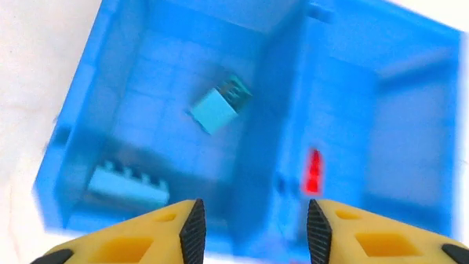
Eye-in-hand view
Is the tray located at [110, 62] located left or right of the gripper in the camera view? Left.
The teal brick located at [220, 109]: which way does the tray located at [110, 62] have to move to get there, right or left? Right.
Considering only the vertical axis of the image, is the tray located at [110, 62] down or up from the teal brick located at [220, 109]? Up.
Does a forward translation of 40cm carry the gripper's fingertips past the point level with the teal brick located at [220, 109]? Yes.
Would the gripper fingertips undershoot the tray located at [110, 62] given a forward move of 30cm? No.
